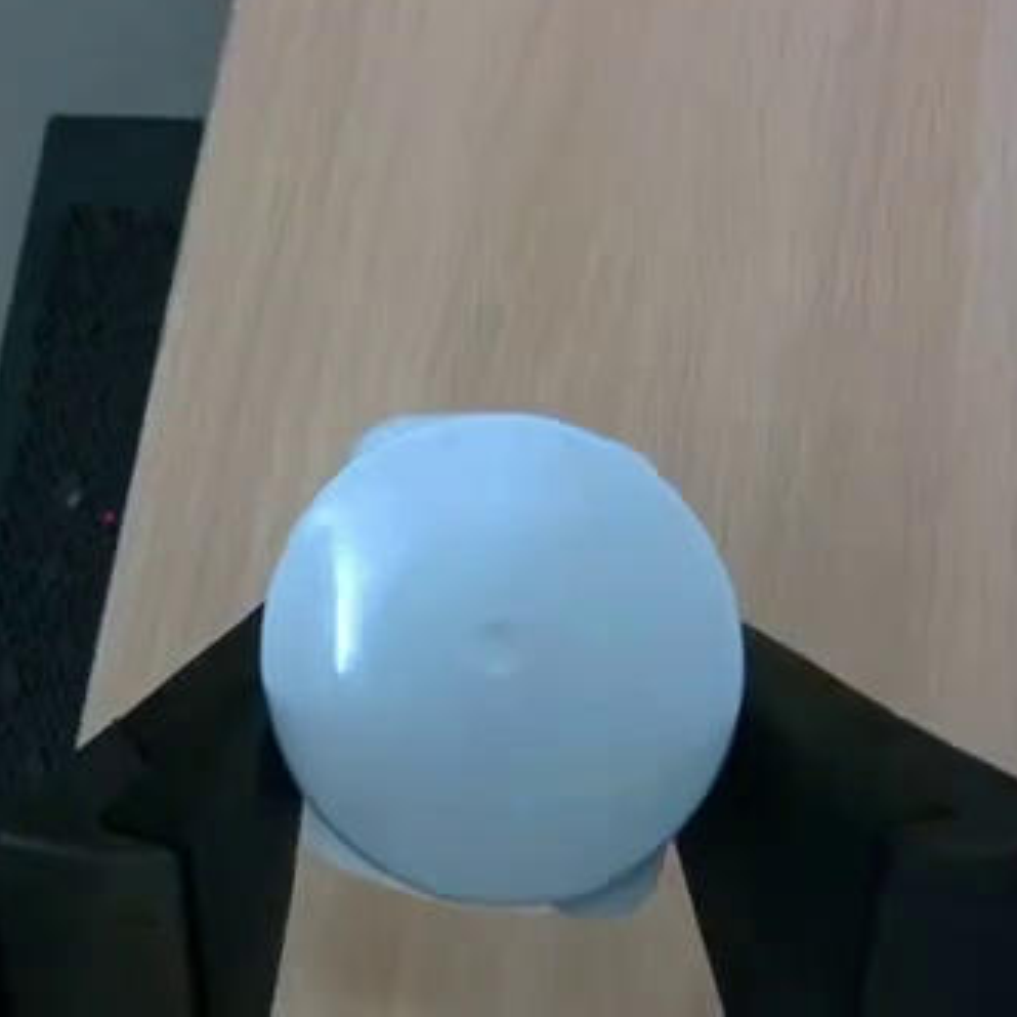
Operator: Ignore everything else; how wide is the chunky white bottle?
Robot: roughly 3.9 cm
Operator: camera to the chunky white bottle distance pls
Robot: Maybe 7.6 cm.
